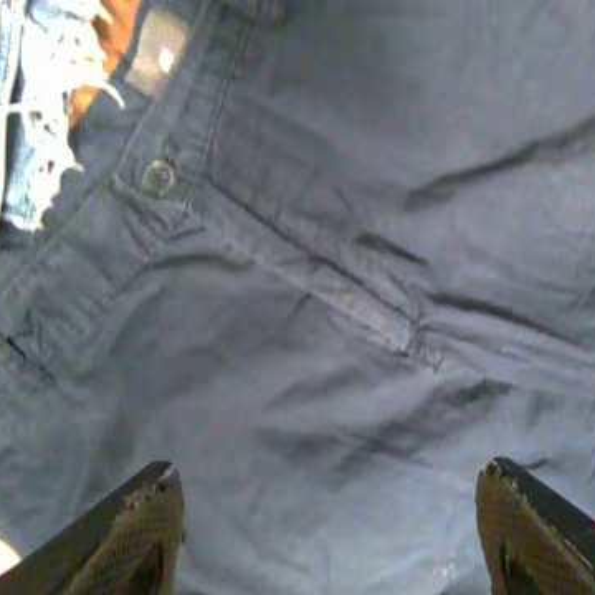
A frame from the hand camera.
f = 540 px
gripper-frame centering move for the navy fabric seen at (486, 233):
9cm to the right, then 3cm down
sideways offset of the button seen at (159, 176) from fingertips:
9cm to the left
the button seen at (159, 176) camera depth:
27cm
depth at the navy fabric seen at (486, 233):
31cm
